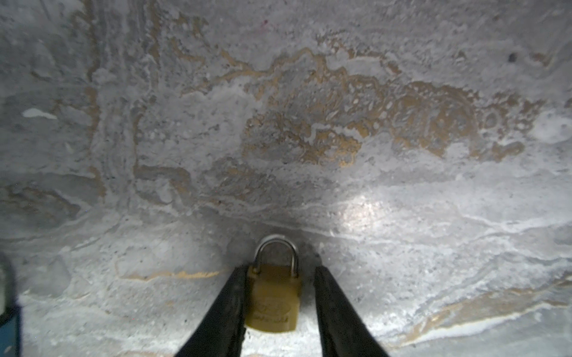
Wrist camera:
Input: How far is the brass padlock near (274, 297) to the spot at (476, 331)? Use a full sentence.
Output: The distance separating the brass padlock near (274, 297) and the spot at (476, 331) is roughly 0.103 metres.
Input: What's the z-distance of the brass padlock near (274, 297) from the camera? Use a full sentence.
Output: Looking through the camera, the brass padlock near (274, 297) is about 0.086 metres away.
Input: Distance of the spot at (129, 281) from the lens? Use a full sentence.
Output: From the lens, the spot at (129, 281) is about 0.099 metres away.
Input: how about the spot at (341, 340), is it farther than 0.1 metres from the camera
Answer yes or no.
Output: No
Input: Tell me the distance from the viewpoint to the spot at (476, 331). Use a full sentence.
Output: From the lens, the spot at (476, 331) is about 0.099 metres away.
Input: depth of the spot at (210, 84)
Use a full sentence.
Output: The z-distance from the camera to the spot at (210, 84) is 0.083 metres.
Input: What is the distance between the camera and the spot at (242, 345)? Use a full sentence.
Output: Seen from the camera, the spot at (242, 345) lies at a depth of 0.104 metres.
